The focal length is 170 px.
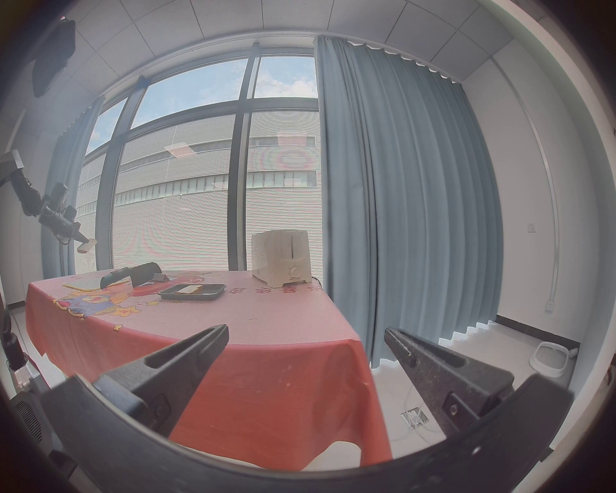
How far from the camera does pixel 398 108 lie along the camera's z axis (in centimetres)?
92.4

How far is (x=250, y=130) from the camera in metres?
1.053

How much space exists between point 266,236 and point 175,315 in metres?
0.312

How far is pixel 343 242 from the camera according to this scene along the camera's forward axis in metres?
0.879

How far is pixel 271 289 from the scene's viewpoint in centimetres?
44.3

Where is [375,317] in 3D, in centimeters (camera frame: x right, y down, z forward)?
(44.1, 44.5, 96.6)

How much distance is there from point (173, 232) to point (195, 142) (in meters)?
0.738

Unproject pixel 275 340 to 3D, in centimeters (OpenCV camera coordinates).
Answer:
(-4.0, 12.1, 19.8)

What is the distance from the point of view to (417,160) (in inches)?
37.49

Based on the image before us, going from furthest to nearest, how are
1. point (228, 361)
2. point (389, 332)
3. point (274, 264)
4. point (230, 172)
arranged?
1. point (230, 172)
2. point (274, 264)
3. point (228, 361)
4. point (389, 332)

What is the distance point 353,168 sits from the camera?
855mm

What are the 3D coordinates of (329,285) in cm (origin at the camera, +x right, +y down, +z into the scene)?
(13.4, 21.7, 91.8)

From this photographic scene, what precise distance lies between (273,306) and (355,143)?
3.125 ft

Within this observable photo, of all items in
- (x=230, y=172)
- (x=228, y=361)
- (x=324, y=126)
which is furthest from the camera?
(x=230, y=172)

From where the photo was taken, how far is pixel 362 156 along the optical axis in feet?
2.899

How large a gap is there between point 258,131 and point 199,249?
3.157 feet

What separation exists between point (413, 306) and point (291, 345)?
3.851ft

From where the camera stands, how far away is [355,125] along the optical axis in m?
0.858

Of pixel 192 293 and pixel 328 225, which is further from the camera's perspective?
pixel 328 225

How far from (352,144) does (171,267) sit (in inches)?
59.94

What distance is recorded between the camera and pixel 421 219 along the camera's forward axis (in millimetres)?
978

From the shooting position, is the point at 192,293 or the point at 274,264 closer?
the point at 192,293
